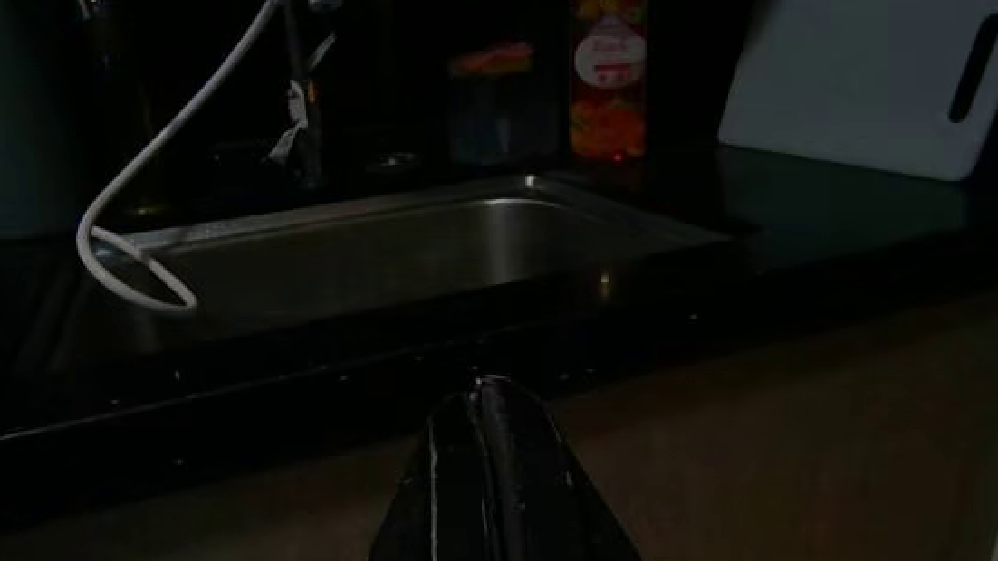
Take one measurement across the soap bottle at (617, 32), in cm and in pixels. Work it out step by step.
Real size ~ 7.8 cm
Opposite edges: (573, 31), (645, 33)
Apparent size = sqrt((645 - 573)**2 + (33 - 31)**2) = 72 px
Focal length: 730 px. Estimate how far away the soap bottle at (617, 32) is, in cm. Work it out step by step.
Distance = focal length * real size / apparent size = 730 * 7.8 / 72 = 79.1 cm
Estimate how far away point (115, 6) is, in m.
0.70
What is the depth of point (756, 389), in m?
0.52
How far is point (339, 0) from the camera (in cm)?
64.1
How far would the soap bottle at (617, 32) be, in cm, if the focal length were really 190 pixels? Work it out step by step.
Distance = focal length * real size / apparent size = 190 * 7.8 / 72 = 20.6 cm
